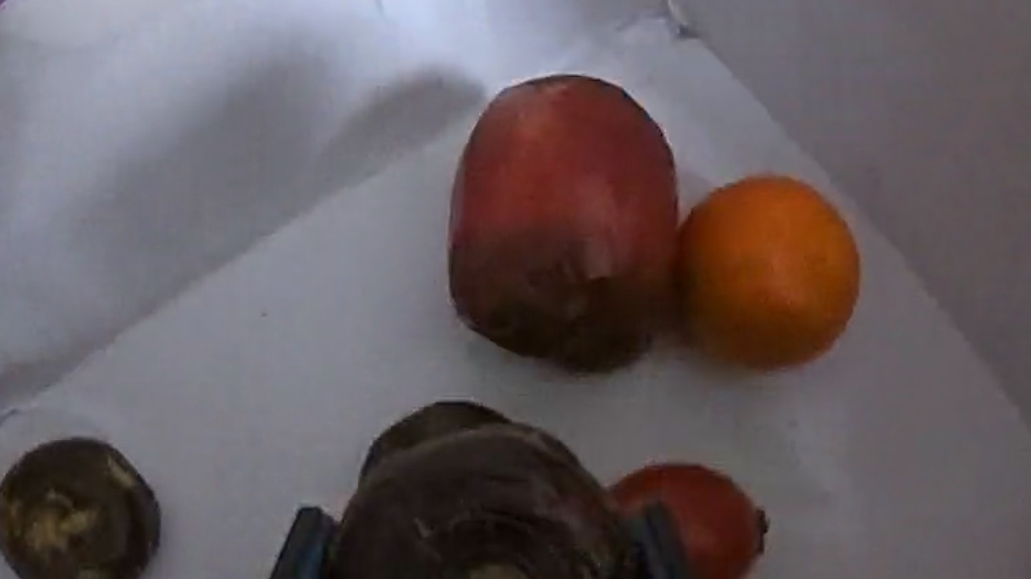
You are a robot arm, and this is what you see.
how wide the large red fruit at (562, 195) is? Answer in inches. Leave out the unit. 2.0
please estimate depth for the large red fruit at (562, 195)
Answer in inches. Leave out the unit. 7.1
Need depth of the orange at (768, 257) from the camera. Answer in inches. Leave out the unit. 7.3
